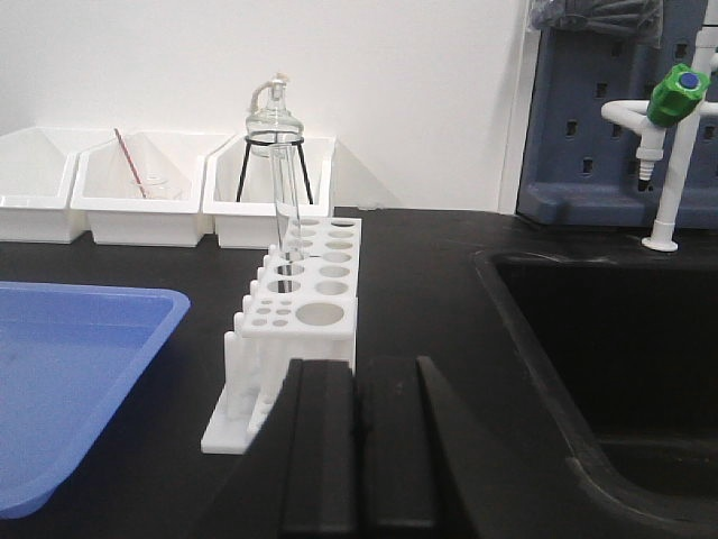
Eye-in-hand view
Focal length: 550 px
Is the camera closer to the surface at (x=503, y=299) than to the surface at (x=697, y=236)? yes
How far does the surface at (x=681, y=450) lie from the point of view of this shot? 79.9 centimetres
distance camera the surface at (x=131, y=81) 85.3 centimetres
How far apart, point to point, are the surface at (x=697, y=236) and the surface at (x=681, y=450)? 30.9 centimetres
Let me know the depth of the surface at (x=569, y=386). 78.2 centimetres
Let me know whether the surface at (x=642, y=98) is farther from the camera than 200 centimetres. no
Compute the depth of the surface at (x=178, y=153) in camera coordinates. 88.0 centimetres
